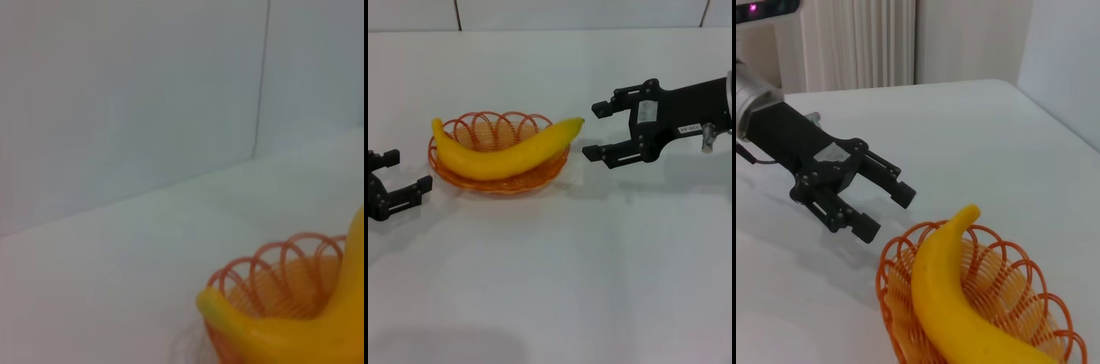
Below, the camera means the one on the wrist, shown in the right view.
Operator: Please report the distance between the lens and the basket at (x=1015, y=288).
[A] 0.657 m [B] 0.218 m [C] 0.379 m
Robot: C
Operator: Is pixel (x=1083, y=85) nearer the camera than pixel (x=941, y=22), or is it the reverse?
[A] pixel (x=1083, y=85) [B] pixel (x=941, y=22)
Robot: A
Operator: Pixel (x=908, y=76) is how far from the camera?
[A] 0.416 m [B] 3.691 m [C] 0.861 m [D] 1.782 m
Robot: D
Operator: Seen from the camera, which is farther off, pixel (x=762, y=334) or pixel (x=880, y=219)?
[A] pixel (x=880, y=219) [B] pixel (x=762, y=334)
Robot: A
